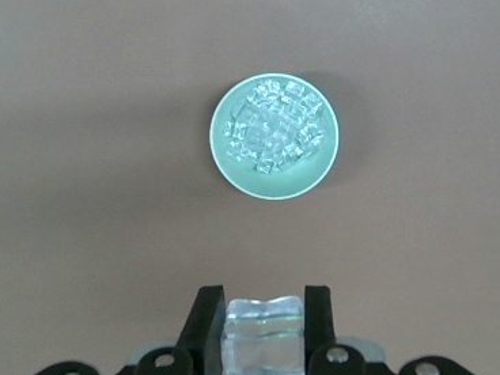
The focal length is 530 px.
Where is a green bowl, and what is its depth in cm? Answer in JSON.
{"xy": [296, 181], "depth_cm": 57.1}
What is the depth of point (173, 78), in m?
0.588
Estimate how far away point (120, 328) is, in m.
0.642
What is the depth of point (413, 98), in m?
0.592
